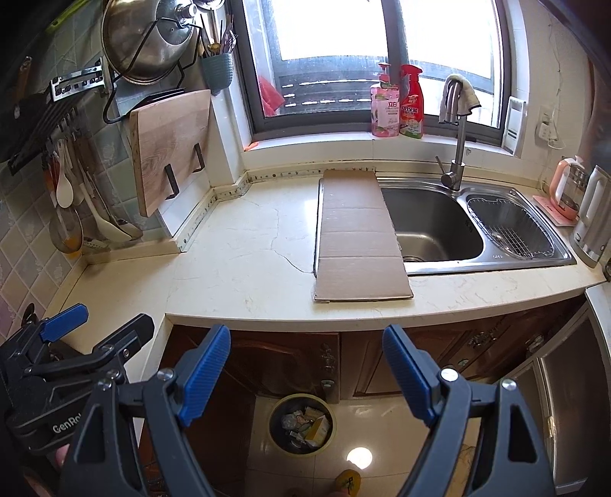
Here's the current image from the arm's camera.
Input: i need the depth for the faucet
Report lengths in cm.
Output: 55.9
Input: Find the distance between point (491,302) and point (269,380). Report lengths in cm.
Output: 65.8
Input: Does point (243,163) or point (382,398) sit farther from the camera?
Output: point (382,398)
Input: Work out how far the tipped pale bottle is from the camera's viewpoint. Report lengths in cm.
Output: tipped pale bottle not found
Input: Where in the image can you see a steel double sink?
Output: (435,226)
